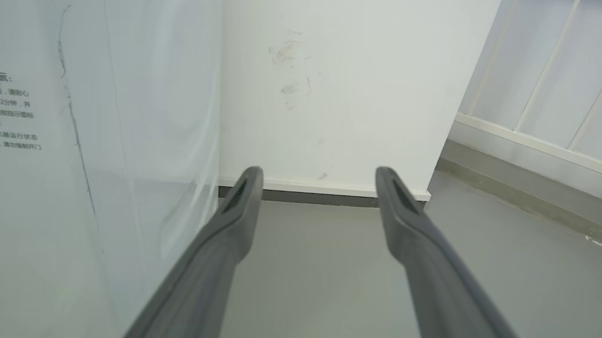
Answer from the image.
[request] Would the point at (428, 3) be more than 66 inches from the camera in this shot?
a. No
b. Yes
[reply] a. No
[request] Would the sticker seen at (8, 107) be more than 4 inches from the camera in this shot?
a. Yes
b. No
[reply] a. Yes
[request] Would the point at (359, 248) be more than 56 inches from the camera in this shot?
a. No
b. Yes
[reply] a. No
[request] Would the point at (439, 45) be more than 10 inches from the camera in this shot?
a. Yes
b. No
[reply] a. Yes
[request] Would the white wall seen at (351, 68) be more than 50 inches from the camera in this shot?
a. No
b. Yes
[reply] a. No
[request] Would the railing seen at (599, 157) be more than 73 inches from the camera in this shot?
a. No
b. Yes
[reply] a. No
